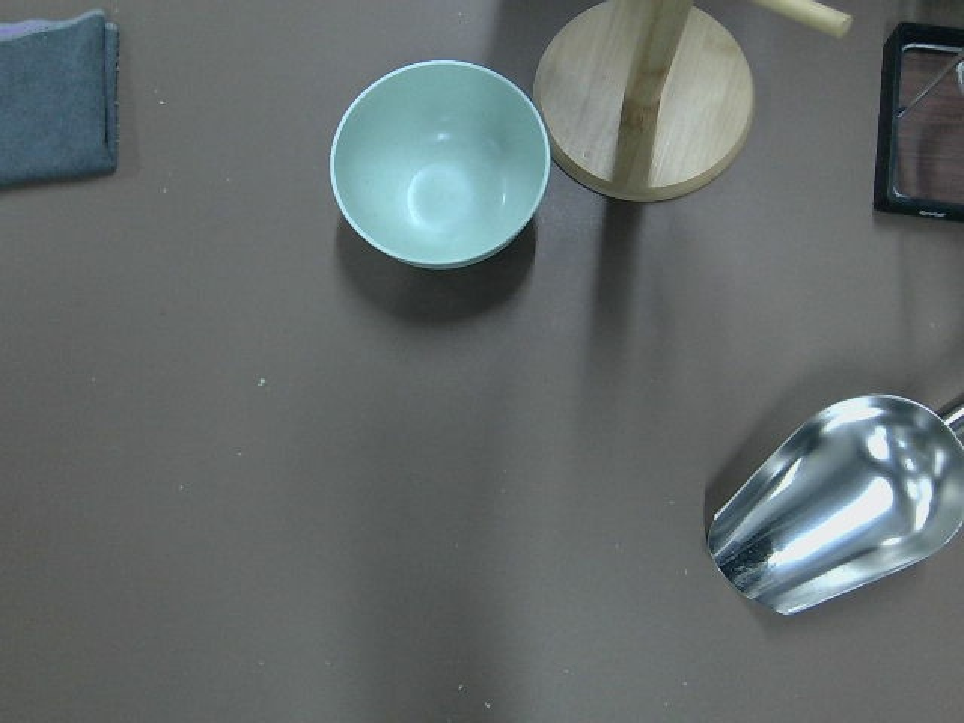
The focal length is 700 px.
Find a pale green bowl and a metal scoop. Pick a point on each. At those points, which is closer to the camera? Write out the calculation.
Pale green bowl: at (439, 164), depth ≈ 47.2 cm
Metal scoop: at (844, 505), depth ≈ 41.2 cm
Depths: 41.2 < 47.2
Closer to the camera: metal scoop
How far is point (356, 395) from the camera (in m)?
0.455
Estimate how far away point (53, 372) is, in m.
0.468
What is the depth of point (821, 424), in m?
0.412
